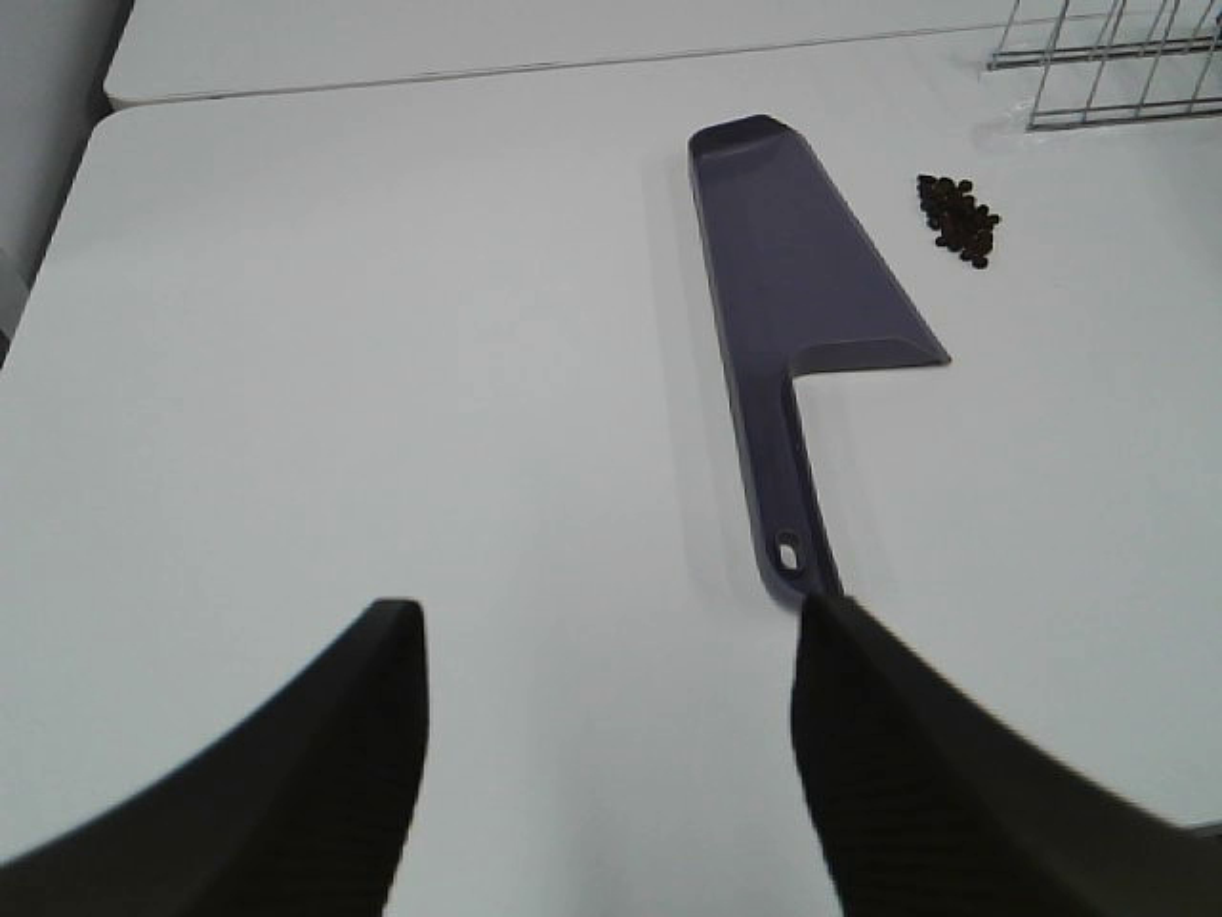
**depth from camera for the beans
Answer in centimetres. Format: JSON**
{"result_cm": 54}

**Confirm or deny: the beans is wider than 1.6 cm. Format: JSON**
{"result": true}

